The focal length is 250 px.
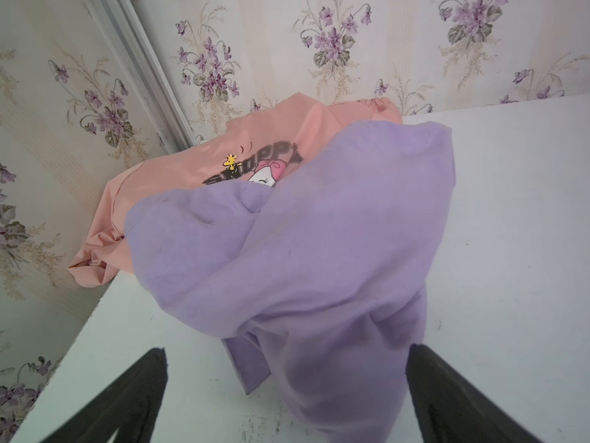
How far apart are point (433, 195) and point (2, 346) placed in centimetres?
44.2

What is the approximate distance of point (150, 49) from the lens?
0.416 m

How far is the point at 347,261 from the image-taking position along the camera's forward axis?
17.4 centimetres

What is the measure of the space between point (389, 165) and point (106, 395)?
22.5 centimetres

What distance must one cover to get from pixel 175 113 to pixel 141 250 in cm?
33.5

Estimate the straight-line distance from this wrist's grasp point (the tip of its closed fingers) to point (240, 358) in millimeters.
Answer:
148

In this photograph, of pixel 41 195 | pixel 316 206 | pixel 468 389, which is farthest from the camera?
pixel 41 195

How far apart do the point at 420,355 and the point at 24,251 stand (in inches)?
15.48

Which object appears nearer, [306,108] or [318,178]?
[318,178]

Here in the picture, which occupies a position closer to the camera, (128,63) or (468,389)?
(468,389)

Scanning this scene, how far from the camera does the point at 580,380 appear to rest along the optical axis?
0.175 m

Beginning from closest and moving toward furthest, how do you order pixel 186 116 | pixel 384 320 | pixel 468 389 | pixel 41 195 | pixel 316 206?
pixel 468 389
pixel 384 320
pixel 316 206
pixel 41 195
pixel 186 116

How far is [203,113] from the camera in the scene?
20.01 inches

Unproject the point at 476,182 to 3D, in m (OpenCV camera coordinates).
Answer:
(0.221, -0.045, 0.307)

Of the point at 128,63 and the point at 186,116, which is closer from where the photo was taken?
the point at 128,63

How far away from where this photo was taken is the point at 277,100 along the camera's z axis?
0.477 meters

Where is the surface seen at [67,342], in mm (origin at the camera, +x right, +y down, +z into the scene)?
(-288, 143, 308)

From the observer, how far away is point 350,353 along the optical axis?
0.499 feet

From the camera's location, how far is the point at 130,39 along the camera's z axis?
388 millimetres

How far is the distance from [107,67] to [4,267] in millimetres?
298

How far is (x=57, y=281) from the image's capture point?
30.0cm

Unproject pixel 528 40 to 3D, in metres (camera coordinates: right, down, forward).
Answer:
(0.357, -0.260, 0.386)

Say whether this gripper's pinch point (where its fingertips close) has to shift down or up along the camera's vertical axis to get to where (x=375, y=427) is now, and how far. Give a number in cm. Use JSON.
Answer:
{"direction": "down", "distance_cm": 6.4}

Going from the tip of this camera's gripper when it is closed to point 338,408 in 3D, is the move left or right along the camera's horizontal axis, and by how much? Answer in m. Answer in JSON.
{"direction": "right", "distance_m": 0.029}

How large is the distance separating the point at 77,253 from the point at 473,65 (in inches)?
25.32

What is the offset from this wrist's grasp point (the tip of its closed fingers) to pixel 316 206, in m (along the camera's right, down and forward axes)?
(0.020, -0.061, 0.102)

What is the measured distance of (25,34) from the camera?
0.280 meters
